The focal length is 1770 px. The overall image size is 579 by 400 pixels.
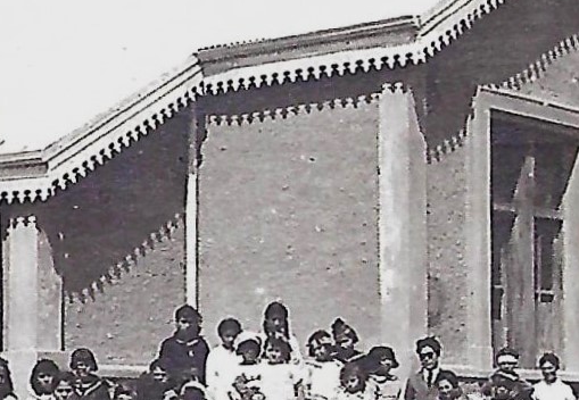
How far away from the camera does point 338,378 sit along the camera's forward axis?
26.4 feet

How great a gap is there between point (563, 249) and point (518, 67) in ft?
3.18

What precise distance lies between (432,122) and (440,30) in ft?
1.47

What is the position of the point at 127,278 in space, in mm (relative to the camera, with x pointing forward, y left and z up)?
(8064, 729, -357)

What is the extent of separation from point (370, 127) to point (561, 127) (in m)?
1.20

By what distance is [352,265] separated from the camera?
26.7ft

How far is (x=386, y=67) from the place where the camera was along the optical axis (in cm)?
816

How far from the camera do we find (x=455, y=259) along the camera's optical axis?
328 inches

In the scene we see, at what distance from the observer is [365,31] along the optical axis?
8.13 m

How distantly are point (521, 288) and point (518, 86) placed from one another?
3.26 feet

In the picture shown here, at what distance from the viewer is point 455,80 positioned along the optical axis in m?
8.37

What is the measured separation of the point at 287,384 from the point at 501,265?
1.33 m

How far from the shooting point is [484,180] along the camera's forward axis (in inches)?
336

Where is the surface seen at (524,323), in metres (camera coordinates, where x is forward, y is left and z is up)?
(8.68, -1.16, -0.61)

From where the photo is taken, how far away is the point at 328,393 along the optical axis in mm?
8004

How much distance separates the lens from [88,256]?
7.96m

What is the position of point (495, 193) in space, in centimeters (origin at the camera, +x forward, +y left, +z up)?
(868, -101, 3)

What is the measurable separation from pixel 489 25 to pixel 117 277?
2154 mm
